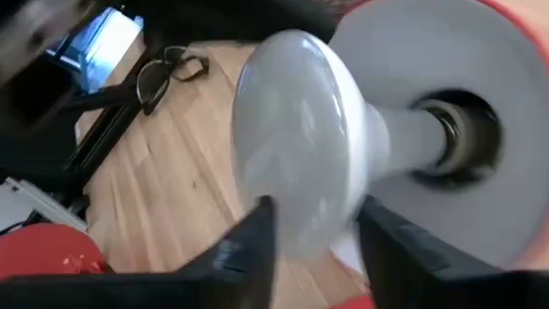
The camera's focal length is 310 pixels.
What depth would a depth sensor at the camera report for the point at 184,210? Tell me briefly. It's roughly 38.4 cm from the lens.
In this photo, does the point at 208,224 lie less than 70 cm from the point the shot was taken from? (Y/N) Y
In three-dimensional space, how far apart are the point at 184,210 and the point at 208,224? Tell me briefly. Looks like 5.2 cm.
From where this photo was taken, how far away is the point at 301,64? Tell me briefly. It's roughly 10.8 cm from the lens.
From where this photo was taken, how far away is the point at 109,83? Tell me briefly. 63.4 cm.
